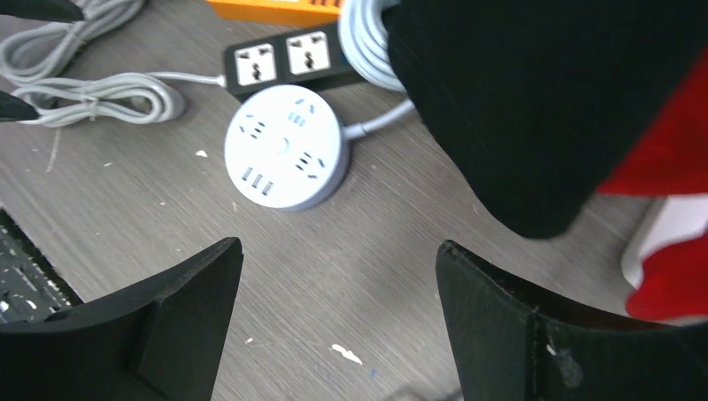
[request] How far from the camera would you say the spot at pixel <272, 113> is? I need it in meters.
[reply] The camera sees the spot at pixel <272, 113> at a depth of 0.331 m.
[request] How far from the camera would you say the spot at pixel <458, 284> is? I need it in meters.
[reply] Along the camera's viewing axis, the spot at pixel <458, 284> is 0.121 m out.
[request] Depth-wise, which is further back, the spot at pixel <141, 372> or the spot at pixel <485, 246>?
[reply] Of the spot at pixel <141, 372> and the spot at pixel <485, 246>, the more distant from the viewpoint is the spot at pixel <485, 246>.
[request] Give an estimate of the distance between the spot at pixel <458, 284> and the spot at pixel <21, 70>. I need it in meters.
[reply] In the real scene, the spot at pixel <458, 284> and the spot at pixel <21, 70> are separated by 0.488 m, point to point.
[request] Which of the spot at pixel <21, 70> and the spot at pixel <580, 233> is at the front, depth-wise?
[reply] In this photo, of the spot at pixel <21, 70> and the spot at pixel <580, 233>, the one closer to the camera is the spot at pixel <580, 233>.
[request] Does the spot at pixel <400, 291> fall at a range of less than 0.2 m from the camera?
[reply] No
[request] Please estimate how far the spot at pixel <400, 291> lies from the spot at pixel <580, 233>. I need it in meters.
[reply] The direct distance between the spot at pixel <400, 291> and the spot at pixel <580, 233> works out to 0.154 m.
